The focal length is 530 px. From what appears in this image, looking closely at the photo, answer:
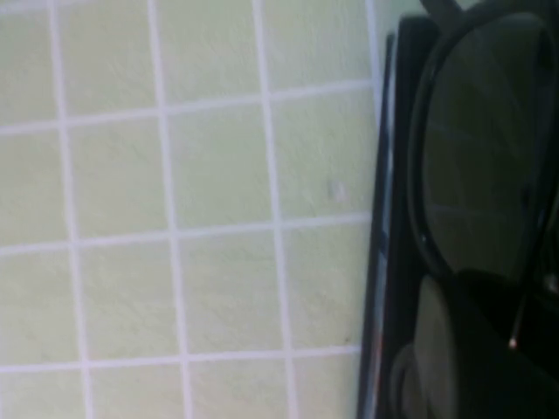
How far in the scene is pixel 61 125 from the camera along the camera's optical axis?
23.5 cm

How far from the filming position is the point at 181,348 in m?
0.232

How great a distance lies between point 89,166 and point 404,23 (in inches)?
5.68

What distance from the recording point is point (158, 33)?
0.226 m

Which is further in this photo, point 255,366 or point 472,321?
point 255,366

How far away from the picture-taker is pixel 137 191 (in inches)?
9.01

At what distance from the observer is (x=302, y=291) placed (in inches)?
8.73

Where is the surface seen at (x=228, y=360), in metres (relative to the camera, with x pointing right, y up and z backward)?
(-0.021, -0.060, -0.228)

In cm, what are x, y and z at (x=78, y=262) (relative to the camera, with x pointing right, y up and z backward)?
(-8.9, -1.9, -23.8)

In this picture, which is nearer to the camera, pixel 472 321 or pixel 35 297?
pixel 472 321

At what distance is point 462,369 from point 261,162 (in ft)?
0.510

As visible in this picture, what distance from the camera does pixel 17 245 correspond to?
0.241 metres

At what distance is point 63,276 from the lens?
0.784 feet

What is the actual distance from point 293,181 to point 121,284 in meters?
0.087

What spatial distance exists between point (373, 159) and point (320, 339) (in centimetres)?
7.8

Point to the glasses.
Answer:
(475, 165)

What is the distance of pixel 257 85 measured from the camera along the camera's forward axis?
0.718ft

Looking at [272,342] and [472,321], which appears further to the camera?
[272,342]
